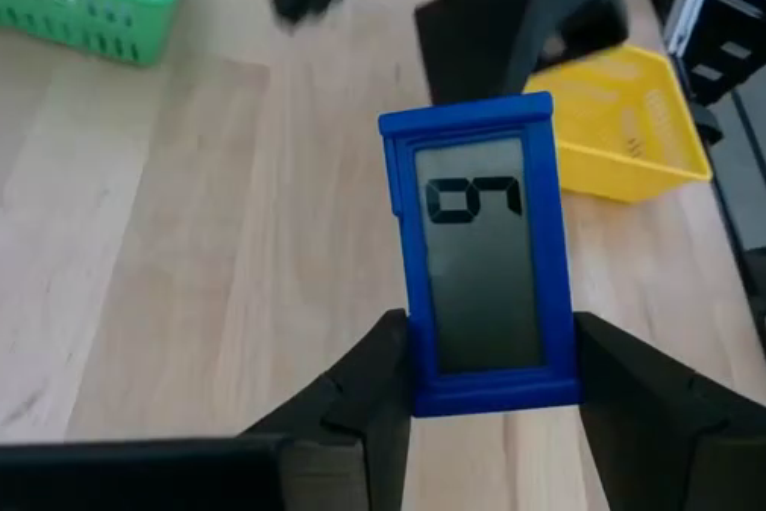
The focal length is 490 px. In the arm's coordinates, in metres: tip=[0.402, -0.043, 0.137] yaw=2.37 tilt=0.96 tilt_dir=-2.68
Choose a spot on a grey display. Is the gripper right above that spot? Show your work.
Grey display: pixel (478, 246)
Going straight down, the gripper lands at: (489, 328)
Gap right in the image ≈ -0.010 m
Gap up in the image ≈ 0.011 m
Image right, in the arm's axes = (cos(yaw), sin(yaw)) = (cos(2.37), sin(2.37)) = (-0.717, 0.697)
Image up, in the arm's axes = (-sin(yaw), cos(yaw)) = (-0.697, -0.717)
Move = gap right × image right + gap up × image up = -0.010 × (-0.717, 0.697) + 0.011 × (-0.697, -0.717) = (0.000, -0.015) m
Goal = tip + move = (0.402, -0.043) + (0.000, -0.015) = (0.402, -0.058) m
Distance to move = √(0.000² + (-0.015)²) = 0.015 m
Lined up (within 0.02 m)? 0.015 < 0.02, so yes
